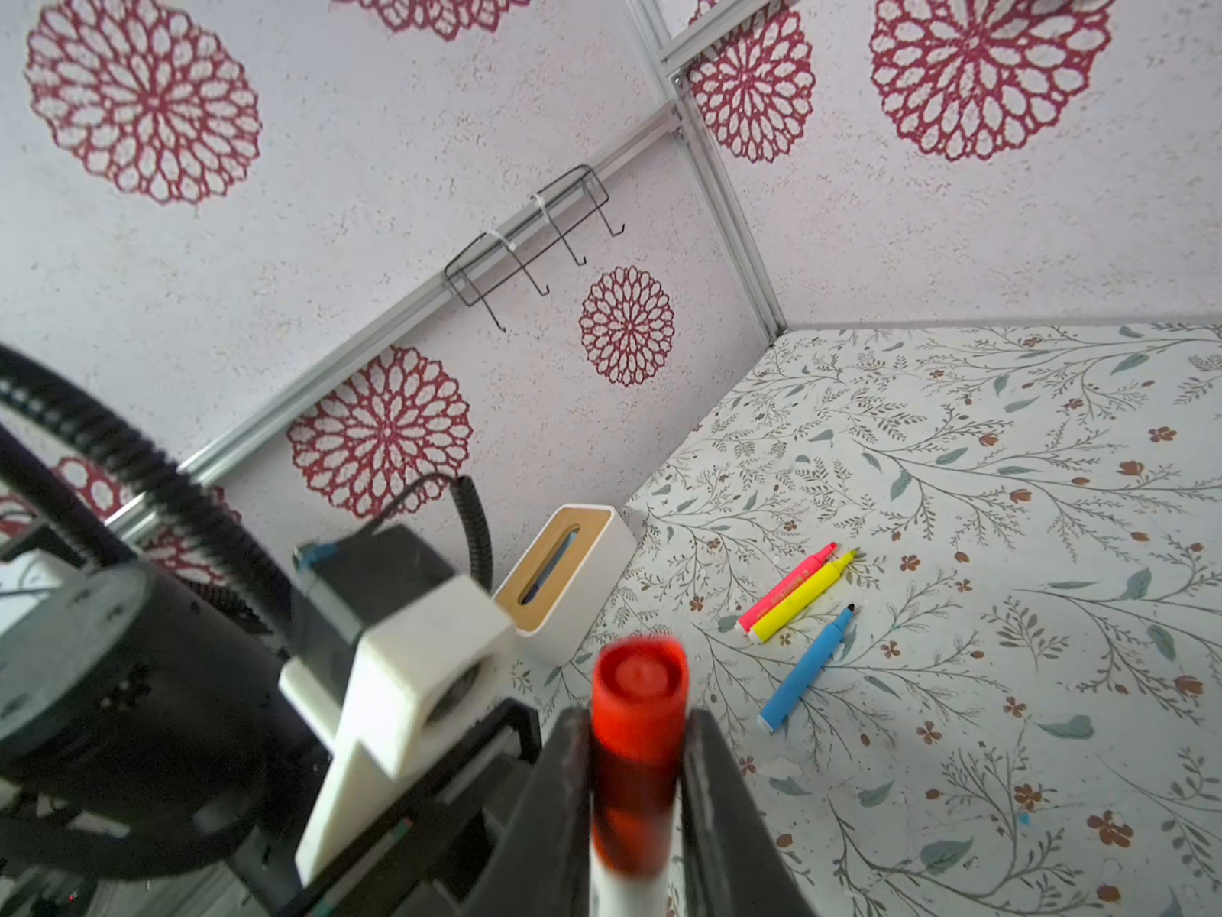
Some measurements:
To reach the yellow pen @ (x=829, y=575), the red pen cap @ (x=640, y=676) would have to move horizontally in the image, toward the right.
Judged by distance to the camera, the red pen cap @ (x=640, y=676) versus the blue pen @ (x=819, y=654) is closer.
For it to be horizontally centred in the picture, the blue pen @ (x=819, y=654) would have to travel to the left.
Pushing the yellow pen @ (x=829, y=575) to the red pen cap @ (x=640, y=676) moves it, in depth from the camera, closer
